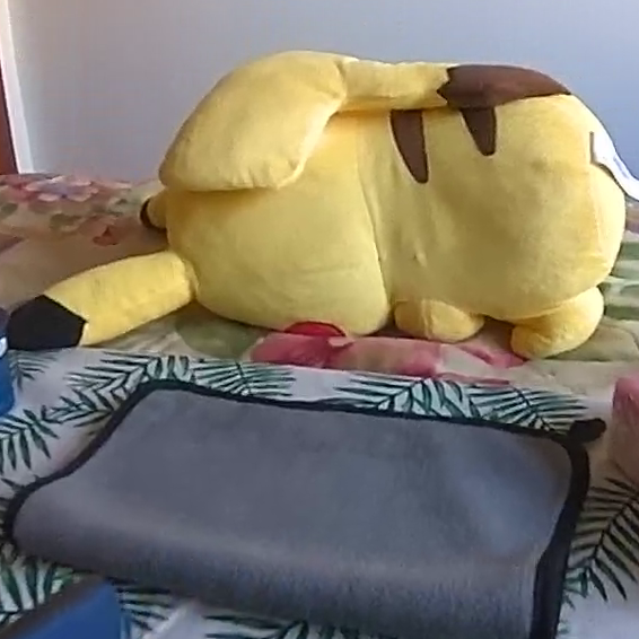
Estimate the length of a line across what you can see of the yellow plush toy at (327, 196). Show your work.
True size ~ 22.0 cm
Opposite edges: (326, 323), (330, 56)
Apparent size = sqrt((330 - 326)**2 + (323 - 56)**2) = 267 px
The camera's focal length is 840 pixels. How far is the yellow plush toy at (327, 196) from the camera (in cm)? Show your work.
Depth = focal length * true size / apparent size = 840 * 22.0 / 267 = 69.2 cm
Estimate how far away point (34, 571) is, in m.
0.41
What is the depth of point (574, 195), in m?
0.61
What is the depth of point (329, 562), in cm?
39.9
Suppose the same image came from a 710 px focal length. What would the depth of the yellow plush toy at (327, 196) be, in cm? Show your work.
Depth = focal length * true size / apparent size = 710 * 22.0 / 267 = 58.5 cm
